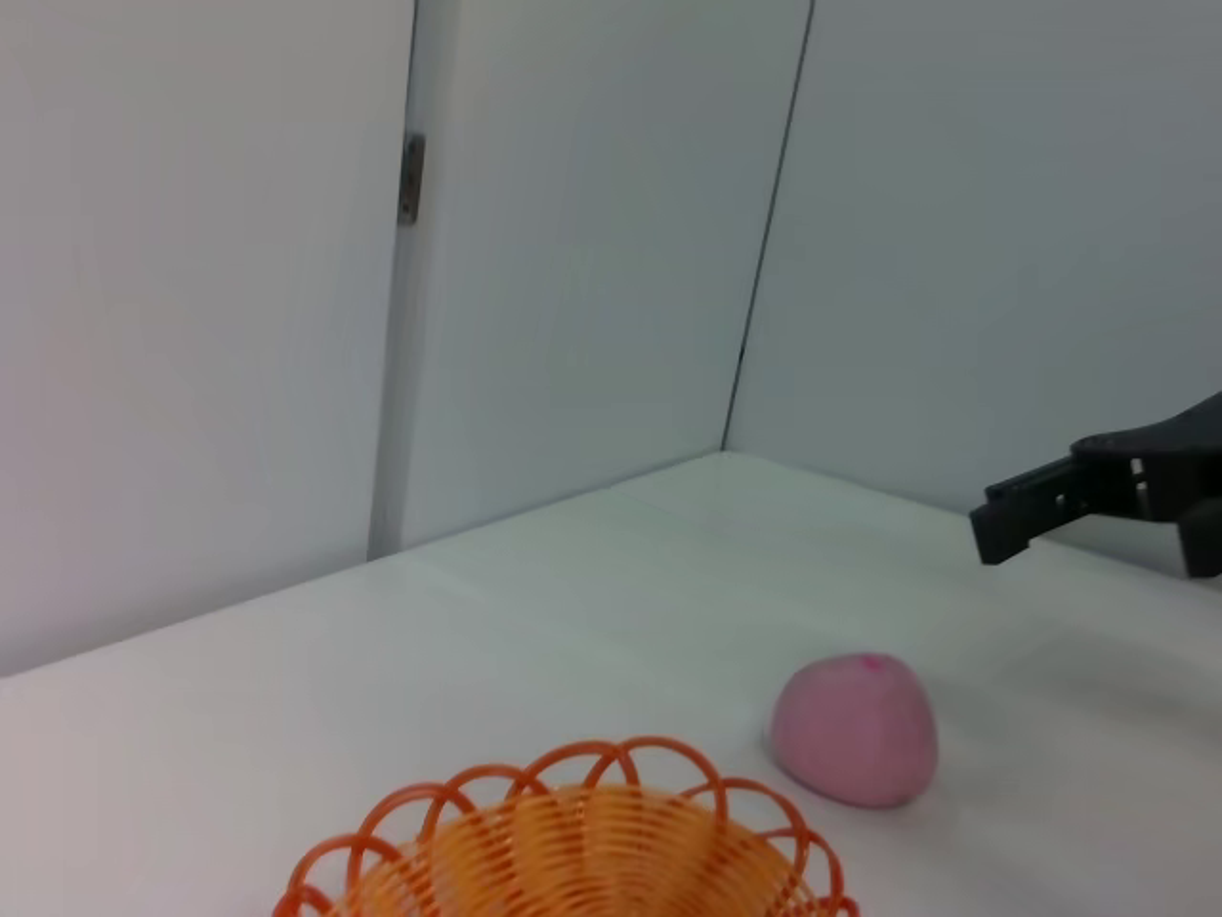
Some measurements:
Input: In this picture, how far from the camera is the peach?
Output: Roughly 43.9 cm from the viewpoint.
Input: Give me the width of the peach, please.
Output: 6.5 cm, roughly.
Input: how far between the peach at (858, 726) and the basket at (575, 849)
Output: That's roughly 13.1 cm.
